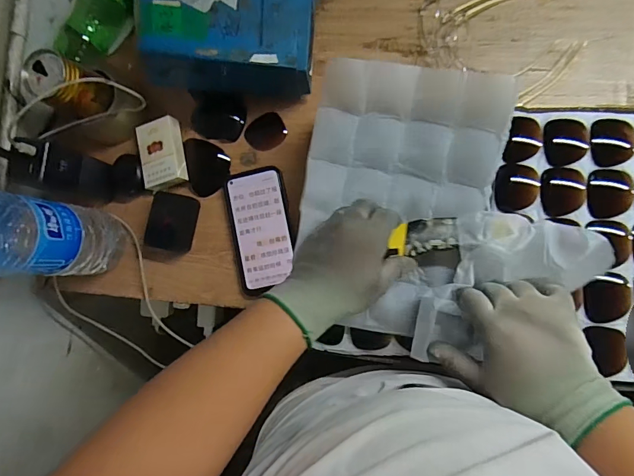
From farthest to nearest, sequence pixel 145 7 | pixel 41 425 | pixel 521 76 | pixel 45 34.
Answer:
pixel 41 425 > pixel 45 34 > pixel 521 76 > pixel 145 7

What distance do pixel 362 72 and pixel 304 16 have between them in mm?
111

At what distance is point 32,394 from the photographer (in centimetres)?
60.8

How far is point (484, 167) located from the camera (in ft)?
1.41

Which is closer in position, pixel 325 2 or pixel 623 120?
pixel 623 120

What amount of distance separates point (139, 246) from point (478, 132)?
0.46m

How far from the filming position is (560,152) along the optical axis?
0.48 m

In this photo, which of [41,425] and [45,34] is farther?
[41,425]

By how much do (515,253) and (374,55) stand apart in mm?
324

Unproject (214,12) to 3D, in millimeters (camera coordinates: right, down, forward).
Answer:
(-118, -259, 461)

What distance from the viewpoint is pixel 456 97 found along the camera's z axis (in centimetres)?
42.3

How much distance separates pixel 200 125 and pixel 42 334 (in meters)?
0.40

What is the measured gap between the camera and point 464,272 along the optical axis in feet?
1.41

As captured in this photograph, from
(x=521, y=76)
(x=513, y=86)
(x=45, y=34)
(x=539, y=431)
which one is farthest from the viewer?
(x=45, y=34)

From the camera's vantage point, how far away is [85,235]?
0.48 metres

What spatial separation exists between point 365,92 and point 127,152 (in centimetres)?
35.0

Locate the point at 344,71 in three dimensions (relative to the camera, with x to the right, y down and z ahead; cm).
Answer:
(3.0, -18.1, 43.7)

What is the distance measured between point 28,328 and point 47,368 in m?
0.09

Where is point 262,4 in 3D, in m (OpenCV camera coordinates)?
(-0.063, -0.271, 0.466)

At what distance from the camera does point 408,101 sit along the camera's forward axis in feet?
1.45

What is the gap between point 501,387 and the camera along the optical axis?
0.35 metres

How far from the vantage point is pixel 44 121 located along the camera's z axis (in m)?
0.57

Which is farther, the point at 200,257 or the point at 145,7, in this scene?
the point at 200,257
